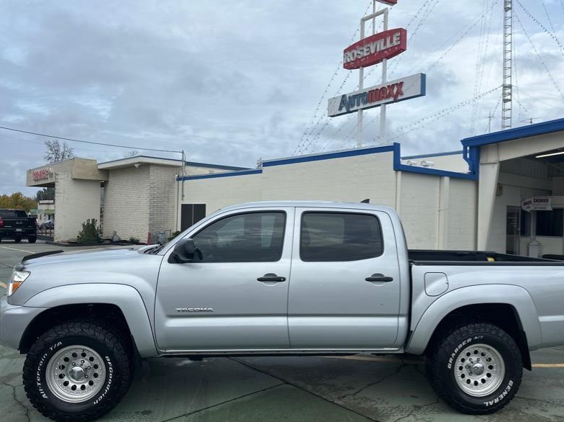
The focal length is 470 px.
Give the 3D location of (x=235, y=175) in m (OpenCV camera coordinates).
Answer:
(-1.88, -1.44, 19.36)

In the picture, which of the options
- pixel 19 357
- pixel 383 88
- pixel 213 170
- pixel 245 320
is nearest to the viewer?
pixel 245 320

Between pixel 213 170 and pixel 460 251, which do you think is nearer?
pixel 460 251

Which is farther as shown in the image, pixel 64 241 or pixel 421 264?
pixel 64 241

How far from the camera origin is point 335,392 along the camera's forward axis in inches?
191

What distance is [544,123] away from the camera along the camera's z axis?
1228cm

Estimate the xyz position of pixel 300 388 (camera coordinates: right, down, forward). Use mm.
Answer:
(192, 1850, 4944)

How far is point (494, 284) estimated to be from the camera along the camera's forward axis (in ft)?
14.2

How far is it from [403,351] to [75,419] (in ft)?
9.72

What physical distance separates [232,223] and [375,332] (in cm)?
165

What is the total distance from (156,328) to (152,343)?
0.50ft

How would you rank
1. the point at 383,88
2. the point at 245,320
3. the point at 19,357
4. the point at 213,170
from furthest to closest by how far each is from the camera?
the point at 213,170
the point at 383,88
the point at 19,357
the point at 245,320

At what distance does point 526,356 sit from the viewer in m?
4.51

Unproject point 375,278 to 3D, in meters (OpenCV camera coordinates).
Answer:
(0.85, 0.61, 4.27)

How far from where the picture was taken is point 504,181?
1550 centimetres

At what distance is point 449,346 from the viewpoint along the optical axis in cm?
427

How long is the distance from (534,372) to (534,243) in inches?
488

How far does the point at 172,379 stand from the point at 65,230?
24.1m

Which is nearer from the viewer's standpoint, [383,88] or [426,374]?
[426,374]

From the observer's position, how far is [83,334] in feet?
13.6

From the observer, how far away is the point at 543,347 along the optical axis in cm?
441

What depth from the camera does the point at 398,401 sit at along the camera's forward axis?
461 cm

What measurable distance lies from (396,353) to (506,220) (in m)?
13.4
